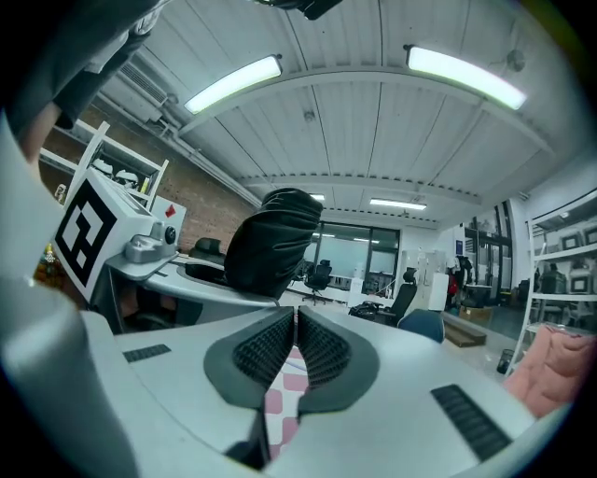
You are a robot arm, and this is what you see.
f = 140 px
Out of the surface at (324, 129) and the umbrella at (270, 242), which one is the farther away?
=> the surface at (324, 129)
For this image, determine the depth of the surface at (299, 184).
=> 304 centimeters
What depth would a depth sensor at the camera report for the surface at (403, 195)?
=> 278 centimeters
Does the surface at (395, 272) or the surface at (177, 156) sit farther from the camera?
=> the surface at (395, 272)
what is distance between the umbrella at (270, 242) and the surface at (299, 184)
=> 316 centimeters
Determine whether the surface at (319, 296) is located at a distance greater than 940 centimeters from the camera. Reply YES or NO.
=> NO
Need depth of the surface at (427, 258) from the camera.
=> 308 centimeters
